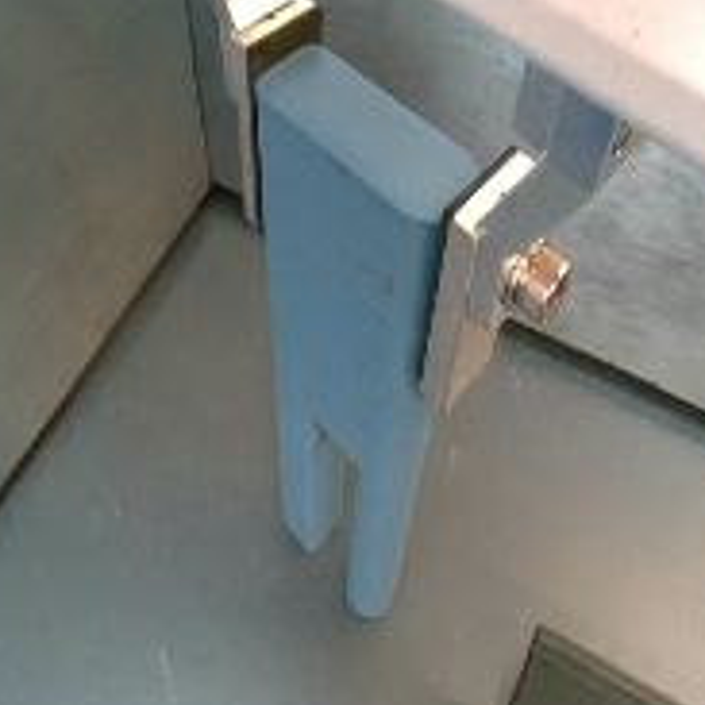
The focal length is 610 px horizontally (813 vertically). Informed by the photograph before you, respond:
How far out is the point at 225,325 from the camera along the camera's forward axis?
0.296 meters

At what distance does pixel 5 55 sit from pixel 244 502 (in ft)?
0.587

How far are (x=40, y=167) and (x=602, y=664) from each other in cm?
26.7

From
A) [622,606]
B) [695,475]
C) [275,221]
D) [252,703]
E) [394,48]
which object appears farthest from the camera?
[394,48]

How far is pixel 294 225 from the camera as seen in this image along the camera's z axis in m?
0.158

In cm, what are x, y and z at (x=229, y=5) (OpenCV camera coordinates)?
(-2.7, -5.7, 13.3)

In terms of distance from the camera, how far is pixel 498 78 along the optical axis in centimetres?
29.0

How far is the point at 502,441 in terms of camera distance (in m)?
0.273

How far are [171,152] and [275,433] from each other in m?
0.131

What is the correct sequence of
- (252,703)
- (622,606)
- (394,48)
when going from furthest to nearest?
(394,48) → (622,606) → (252,703)

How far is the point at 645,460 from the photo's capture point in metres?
0.273

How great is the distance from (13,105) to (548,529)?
26.7 cm

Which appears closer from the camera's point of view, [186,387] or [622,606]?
[622,606]

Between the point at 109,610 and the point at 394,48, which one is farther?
the point at 394,48

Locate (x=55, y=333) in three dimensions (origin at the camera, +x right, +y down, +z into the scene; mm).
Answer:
(-132, -7, 261)

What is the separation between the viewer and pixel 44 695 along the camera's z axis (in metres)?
0.207

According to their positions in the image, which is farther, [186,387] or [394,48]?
[394,48]

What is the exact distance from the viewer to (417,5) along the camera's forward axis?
296mm

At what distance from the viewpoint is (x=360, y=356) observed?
16.8cm

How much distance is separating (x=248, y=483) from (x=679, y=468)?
0.190 metres

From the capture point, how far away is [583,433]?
278mm

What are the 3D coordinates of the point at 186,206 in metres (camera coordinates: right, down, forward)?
(-0.088, -0.058, 0.320)
